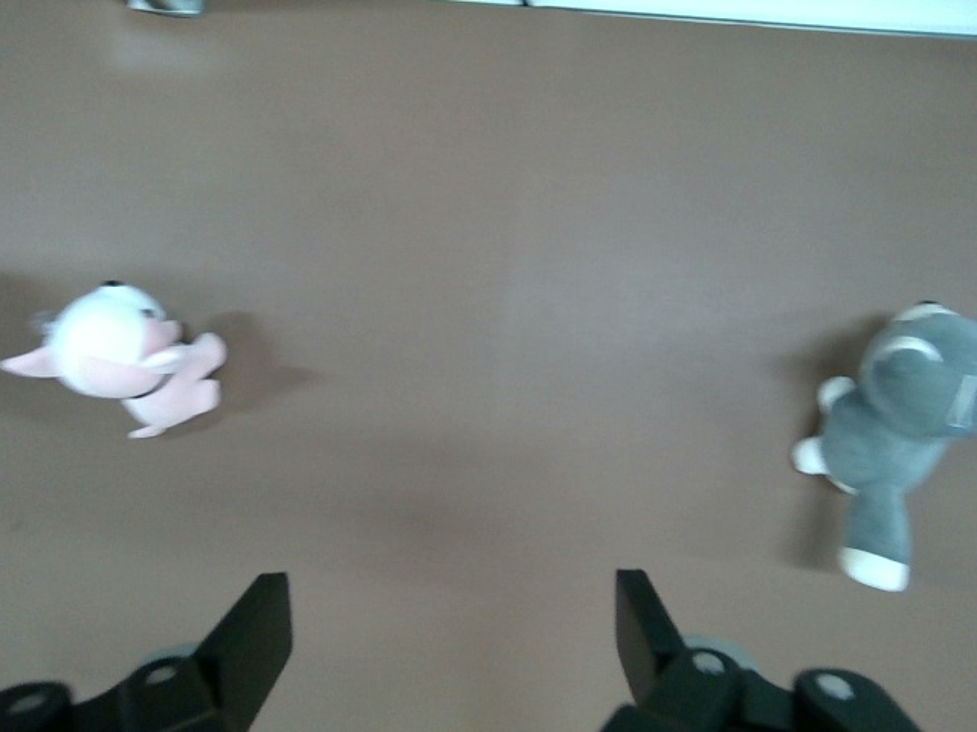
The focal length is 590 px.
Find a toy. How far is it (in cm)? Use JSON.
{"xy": [113, 346], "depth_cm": 55.4}
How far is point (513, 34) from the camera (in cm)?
67.6
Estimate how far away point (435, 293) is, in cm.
68.6
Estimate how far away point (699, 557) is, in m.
0.67
